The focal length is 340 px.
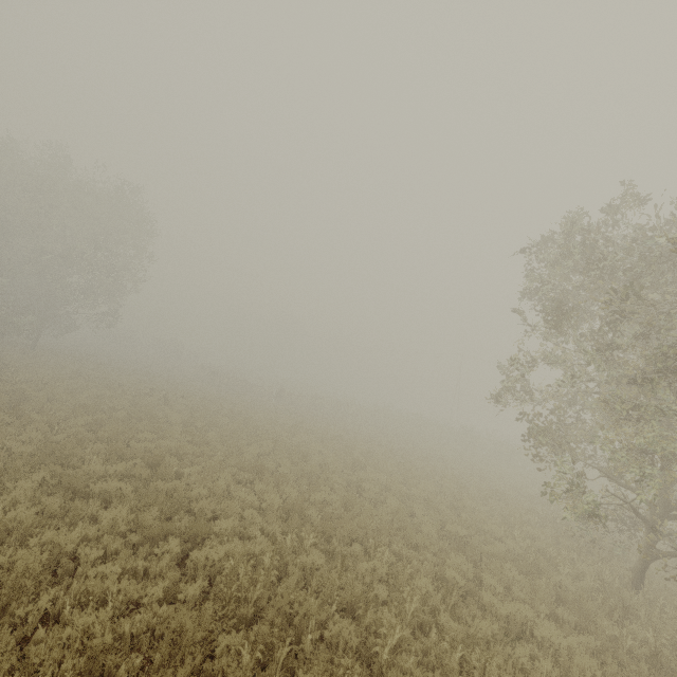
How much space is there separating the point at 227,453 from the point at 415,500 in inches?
305

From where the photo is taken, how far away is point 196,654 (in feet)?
14.7

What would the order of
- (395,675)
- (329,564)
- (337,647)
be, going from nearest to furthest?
(395,675) → (337,647) → (329,564)

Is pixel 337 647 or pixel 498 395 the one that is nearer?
pixel 337 647

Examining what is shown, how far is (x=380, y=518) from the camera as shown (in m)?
10.8

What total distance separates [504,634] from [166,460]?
10303 millimetres

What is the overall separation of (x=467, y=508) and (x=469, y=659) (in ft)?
29.1

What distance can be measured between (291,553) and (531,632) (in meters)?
5.31

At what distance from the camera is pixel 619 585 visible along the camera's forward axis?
945 cm

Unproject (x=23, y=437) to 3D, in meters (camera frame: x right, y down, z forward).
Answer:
(-9.49, 2.98, 10.21)

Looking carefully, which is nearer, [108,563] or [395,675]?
[395,675]

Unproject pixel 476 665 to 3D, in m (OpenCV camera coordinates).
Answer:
(2.12, 5.02, 5.19)

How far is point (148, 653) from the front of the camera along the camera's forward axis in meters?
4.85

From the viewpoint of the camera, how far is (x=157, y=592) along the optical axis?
17.9 feet

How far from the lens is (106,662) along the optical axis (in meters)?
4.27

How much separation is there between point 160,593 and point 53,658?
1.39 m

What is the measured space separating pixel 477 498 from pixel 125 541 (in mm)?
14404

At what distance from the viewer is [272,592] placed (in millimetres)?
6430

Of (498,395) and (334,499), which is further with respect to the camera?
(498,395)

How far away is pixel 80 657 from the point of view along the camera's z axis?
4211 mm

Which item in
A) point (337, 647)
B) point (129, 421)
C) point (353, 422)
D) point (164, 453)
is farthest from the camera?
point (353, 422)

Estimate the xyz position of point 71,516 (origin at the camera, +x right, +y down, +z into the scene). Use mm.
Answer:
(-5637, 3762, 7145)
